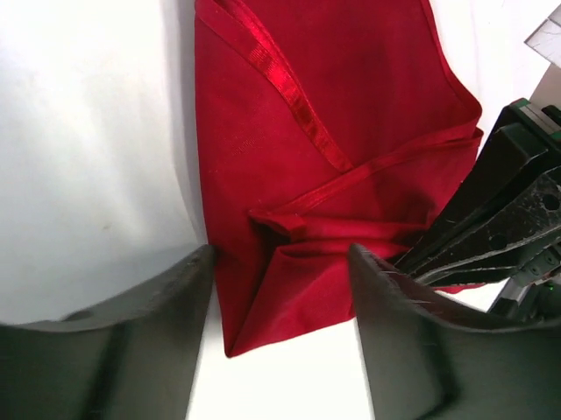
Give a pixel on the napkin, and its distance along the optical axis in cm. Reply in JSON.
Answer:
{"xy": [351, 132], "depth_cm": 20.5}

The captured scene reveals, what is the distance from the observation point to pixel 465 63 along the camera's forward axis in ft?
1.00

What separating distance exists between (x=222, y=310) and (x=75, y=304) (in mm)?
58

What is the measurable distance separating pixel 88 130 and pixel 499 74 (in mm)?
396

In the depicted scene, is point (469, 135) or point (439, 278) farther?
point (469, 135)

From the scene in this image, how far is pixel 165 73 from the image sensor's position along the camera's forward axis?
0.14 m

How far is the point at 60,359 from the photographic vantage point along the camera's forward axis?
5.0 centimetres

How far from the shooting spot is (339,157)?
7.80 inches

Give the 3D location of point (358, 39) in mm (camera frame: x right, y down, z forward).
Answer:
(45, -105, 205)

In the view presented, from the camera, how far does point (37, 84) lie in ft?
0.36

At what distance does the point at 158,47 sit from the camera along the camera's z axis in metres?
0.14

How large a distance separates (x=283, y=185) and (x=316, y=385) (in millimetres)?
124

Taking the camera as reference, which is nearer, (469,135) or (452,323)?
(452,323)

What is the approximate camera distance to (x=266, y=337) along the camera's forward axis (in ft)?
0.53

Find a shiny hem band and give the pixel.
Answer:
(289, 87)

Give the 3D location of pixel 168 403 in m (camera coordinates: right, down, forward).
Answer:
(-0.031, 0.052, 0.092)

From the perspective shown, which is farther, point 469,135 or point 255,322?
point 469,135

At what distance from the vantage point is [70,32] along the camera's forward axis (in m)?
0.12

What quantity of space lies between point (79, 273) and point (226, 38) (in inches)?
4.45
